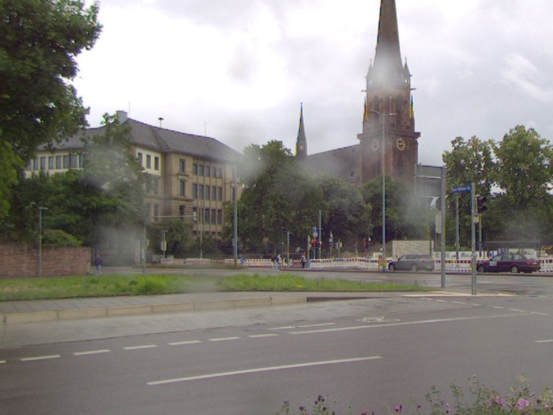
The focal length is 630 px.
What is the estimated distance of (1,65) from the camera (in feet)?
58.7

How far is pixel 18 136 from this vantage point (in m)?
20.5

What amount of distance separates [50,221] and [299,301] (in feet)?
156

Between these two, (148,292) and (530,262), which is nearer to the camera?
(148,292)

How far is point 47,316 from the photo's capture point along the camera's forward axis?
1362cm

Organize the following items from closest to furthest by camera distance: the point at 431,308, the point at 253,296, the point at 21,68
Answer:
the point at 431,308, the point at 253,296, the point at 21,68

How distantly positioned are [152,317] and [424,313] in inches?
243

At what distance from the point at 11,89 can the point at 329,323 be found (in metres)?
12.5

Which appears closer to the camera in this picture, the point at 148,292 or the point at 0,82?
the point at 148,292

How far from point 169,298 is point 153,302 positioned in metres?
0.43

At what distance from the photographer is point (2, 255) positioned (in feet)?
139

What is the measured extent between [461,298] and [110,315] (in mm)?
8322

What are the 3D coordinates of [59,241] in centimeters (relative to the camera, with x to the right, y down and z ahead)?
(-1610, 251, 4883)

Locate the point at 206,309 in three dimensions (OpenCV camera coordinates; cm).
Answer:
(-164, 233, 1512)

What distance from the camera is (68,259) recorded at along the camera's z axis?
50.5 m

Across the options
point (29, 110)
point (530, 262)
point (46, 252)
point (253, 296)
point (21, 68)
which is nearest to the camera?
point (253, 296)

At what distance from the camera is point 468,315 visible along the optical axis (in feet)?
39.2

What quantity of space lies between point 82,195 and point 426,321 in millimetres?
51301

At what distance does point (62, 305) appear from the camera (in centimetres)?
1392

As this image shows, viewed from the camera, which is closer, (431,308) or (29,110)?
(431,308)

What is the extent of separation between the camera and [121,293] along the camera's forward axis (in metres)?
16.6

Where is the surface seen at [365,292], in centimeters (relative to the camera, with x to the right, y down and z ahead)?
(248, 226, 1721)

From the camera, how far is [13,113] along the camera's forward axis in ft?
64.8
